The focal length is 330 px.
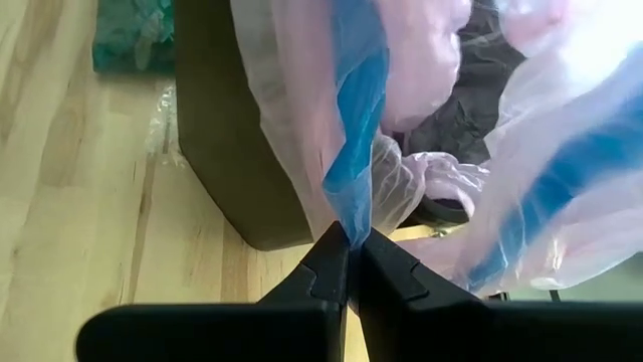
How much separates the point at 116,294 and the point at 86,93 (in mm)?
215

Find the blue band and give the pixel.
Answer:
[351,205]

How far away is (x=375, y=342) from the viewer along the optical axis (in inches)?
3.04

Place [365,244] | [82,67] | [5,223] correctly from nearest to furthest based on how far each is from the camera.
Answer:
[365,244]
[5,223]
[82,67]

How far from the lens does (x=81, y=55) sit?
358 mm

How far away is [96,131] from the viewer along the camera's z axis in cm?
34.1

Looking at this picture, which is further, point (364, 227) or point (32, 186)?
point (32, 186)

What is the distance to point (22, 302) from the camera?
27.7 cm

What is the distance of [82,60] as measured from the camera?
0.357 m

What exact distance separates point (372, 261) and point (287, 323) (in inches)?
1.82

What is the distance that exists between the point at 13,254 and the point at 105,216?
74 mm

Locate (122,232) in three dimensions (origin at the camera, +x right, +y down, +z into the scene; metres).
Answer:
(-0.200, 0.051, 0.323)

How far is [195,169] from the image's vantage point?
1.185 ft

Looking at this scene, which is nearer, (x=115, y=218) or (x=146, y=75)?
(x=115, y=218)

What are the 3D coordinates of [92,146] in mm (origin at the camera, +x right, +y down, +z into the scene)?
(-238, -37, 336)

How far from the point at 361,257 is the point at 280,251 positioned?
31.2 cm

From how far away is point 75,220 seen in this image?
0.310 m

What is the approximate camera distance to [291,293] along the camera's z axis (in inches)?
2.38
